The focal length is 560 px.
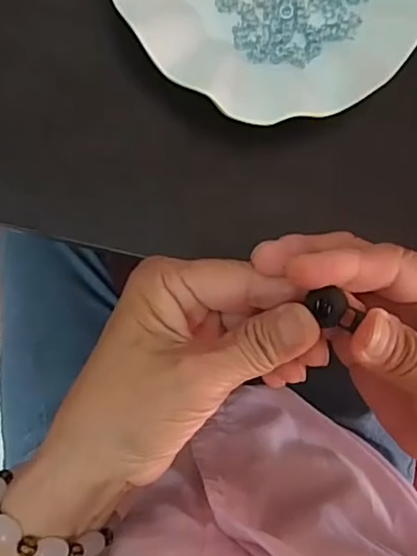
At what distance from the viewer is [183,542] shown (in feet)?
0.752

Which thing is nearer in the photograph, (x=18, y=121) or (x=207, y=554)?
(x=207, y=554)

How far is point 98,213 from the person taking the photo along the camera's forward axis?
318 mm

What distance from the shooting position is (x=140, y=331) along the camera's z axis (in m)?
0.216

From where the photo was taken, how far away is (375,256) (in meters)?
0.211

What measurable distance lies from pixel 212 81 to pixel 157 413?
7.65 inches

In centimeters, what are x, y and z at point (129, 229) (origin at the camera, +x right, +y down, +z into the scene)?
(-4.4, -2.6, 32.2)

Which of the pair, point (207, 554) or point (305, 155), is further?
point (305, 155)

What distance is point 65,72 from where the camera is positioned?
322mm

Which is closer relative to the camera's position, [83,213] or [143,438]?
[143,438]

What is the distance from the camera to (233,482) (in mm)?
284

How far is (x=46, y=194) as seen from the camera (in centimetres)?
31.3

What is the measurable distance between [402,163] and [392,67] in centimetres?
5.7

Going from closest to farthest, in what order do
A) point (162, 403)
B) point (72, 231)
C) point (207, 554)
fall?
point (162, 403), point (207, 554), point (72, 231)

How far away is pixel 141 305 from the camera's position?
0.219 meters

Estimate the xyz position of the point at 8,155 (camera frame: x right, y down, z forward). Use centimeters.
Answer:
(-10.7, -6.5, 31.2)

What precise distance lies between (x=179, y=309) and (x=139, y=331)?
18 millimetres

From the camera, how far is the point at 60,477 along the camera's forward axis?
8.38 inches

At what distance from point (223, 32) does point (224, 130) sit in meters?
0.055

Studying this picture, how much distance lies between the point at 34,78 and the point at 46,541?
9.36 inches

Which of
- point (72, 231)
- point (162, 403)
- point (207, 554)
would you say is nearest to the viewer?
point (162, 403)

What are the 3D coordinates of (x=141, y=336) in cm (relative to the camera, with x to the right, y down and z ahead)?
(-2.5, 2.3, 21.6)

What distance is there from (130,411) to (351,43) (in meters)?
0.253
